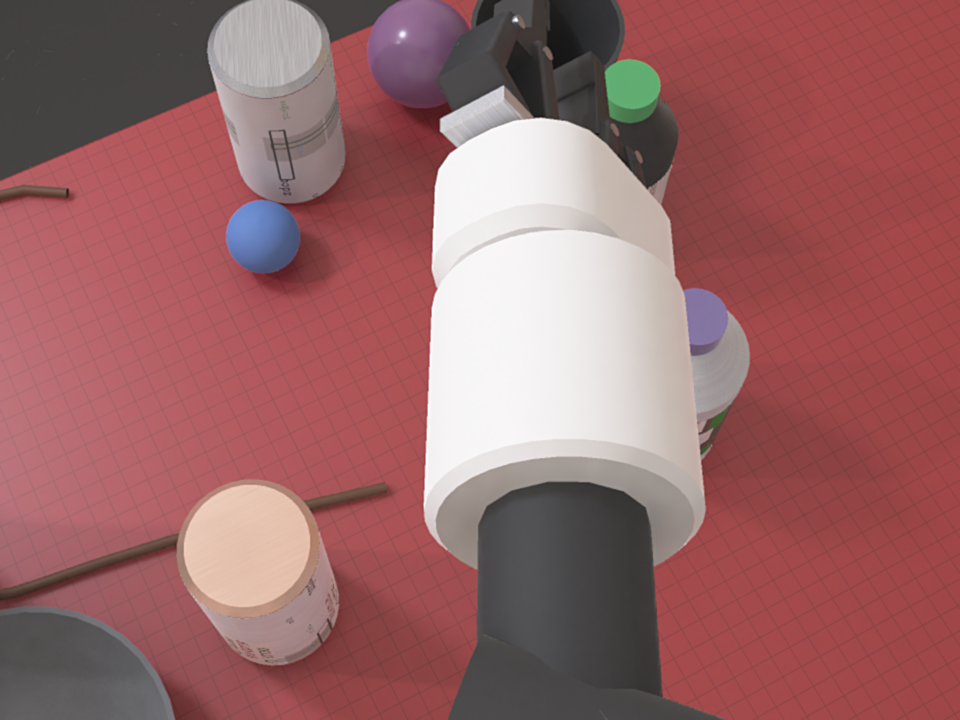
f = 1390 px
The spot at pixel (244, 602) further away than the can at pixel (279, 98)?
no
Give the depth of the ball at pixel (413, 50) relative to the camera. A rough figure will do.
about 82 cm
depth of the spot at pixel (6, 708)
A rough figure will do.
about 73 cm
